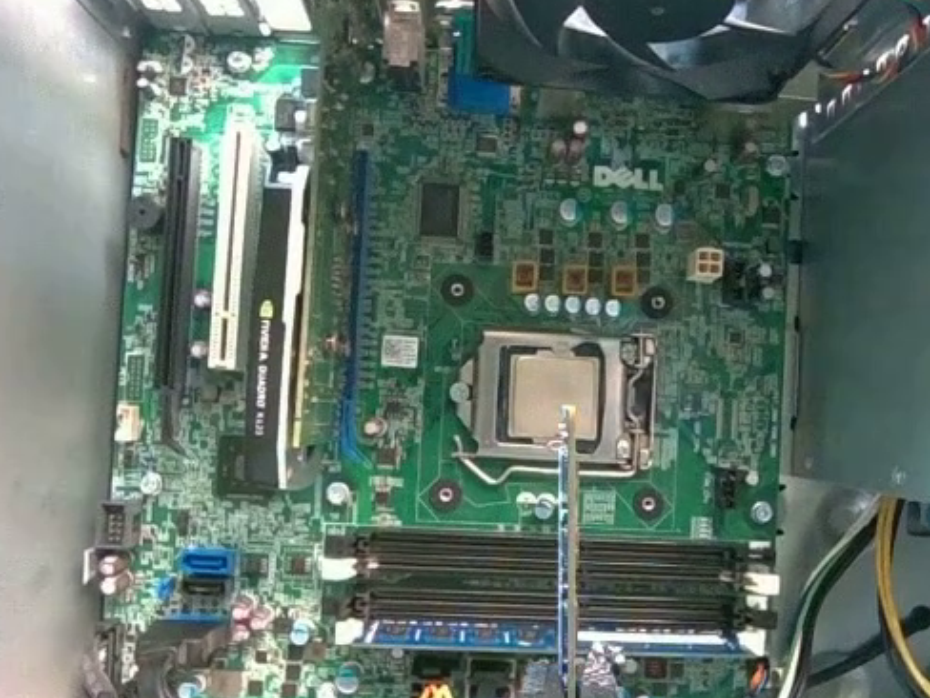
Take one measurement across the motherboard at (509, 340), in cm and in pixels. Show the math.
True size: about 24.3 cm
Endpoints: (123, 319), (781, 355)
Apparent size = sqrt((781 - 123)^2 + (355 - 319)^2) = 659 px
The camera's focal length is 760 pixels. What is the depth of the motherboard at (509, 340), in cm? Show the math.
Depth = focal length * true size / apparent size = 760 * 24.3 / 659 = 28.0 cm
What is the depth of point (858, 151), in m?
0.255
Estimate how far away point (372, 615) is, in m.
0.262
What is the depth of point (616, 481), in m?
0.281
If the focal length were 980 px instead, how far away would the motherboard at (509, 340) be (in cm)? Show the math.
Depth = focal length * true size / apparent size = 980 * 24.3 / 659 = 36.1 cm
